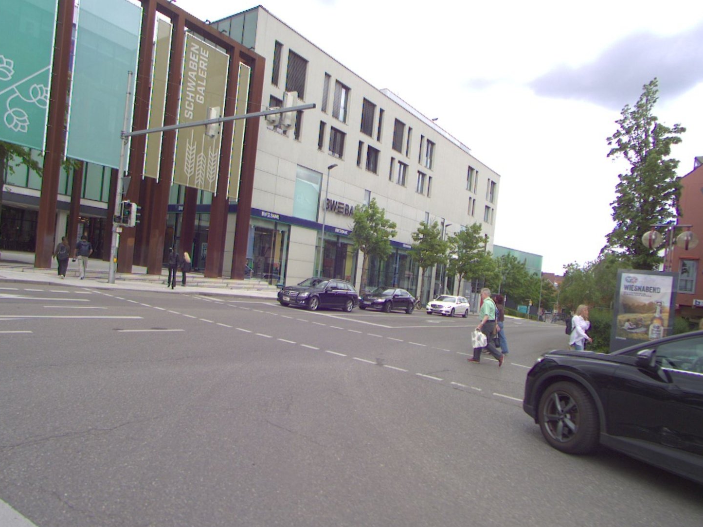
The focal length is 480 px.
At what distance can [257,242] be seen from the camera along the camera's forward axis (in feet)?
120

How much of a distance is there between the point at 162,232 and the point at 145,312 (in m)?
12.4

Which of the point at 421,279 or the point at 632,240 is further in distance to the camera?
the point at 421,279

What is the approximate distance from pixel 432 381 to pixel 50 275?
17.0 meters

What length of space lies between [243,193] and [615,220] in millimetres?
19847

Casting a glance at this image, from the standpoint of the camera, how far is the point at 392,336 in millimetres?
14377

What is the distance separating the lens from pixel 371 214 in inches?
1336

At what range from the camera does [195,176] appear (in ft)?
82.4

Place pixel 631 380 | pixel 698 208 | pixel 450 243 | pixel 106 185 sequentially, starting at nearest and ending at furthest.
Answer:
pixel 631 380 → pixel 698 208 → pixel 106 185 → pixel 450 243

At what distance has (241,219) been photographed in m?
27.8

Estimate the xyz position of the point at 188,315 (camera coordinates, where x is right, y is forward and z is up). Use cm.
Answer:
(-439, 1266, -135)

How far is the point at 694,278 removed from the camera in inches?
1294

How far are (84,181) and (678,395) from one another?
41.1 m

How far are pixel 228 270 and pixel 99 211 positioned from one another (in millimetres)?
14735

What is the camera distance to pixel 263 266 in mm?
35500

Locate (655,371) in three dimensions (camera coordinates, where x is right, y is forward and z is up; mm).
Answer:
(2882, 4677, -994)

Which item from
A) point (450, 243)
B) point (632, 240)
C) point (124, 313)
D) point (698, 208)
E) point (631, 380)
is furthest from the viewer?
point (450, 243)

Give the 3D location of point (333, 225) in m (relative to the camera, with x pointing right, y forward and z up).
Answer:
(-1.44, 38.68, 2.94)

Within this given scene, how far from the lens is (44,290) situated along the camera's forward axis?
13.9 m

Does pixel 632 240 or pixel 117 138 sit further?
pixel 632 240

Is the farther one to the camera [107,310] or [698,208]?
[698,208]

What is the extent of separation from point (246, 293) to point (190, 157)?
7428 millimetres

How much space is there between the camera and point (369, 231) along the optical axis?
110ft
